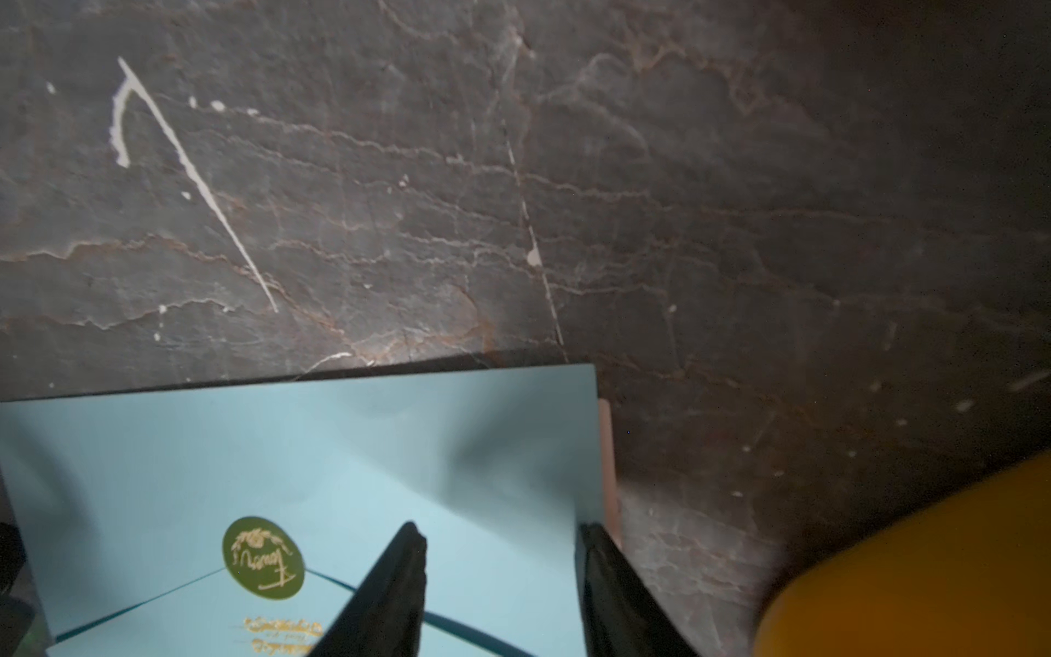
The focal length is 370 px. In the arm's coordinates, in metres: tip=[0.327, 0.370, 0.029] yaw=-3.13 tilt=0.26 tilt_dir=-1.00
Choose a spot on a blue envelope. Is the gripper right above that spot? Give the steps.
Blue envelope: at (340, 455)
Spot straight below the gripper: (514, 506)
Error right in the picture: about -0.054 m
Error up in the picture: about 0.010 m
Picture right, in the arm's axes = (cos(yaw), sin(yaw)) = (cos(-3.13), sin(-3.13)) = (-1.000, -0.012)
Picture up, in the arm's axes = (-sin(yaw), cos(yaw)) = (0.012, -1.000)
Move = error right * picture right + error up * picture up = -0.054 * (-1.000, -0.012) + 0.010 * (0.012, -1.000) = (0.054, -0.009) m
New position = tip + move = (0.327, 0.370) + (0.054, -0.009) = (0.381, 0.361) m
Length of the move = sqrt(0.054^2 + (-0.009)^2) = 0.055 m
Lined up (within 0.02 m)? 0.055 >= 0.02, so no
